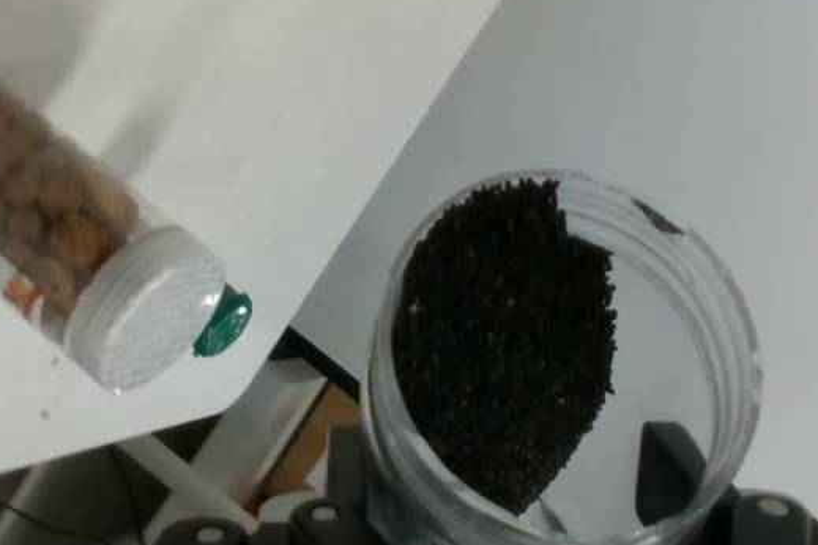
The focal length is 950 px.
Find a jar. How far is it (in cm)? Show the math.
Pixel: (54, 232)
Edge pixels: (5, 296), (111, 173)
Apparent size = sqrt((111 - 5)**2 + (296 - 173)**2) = 162 px
Physical size ~ 6.0 cm
Distance = focal length * physical size / apparent size = 950 * 6.0 / 162 = 35.2 cm
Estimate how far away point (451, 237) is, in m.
0.19
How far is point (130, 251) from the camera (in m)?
0.33
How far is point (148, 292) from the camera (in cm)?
33.1
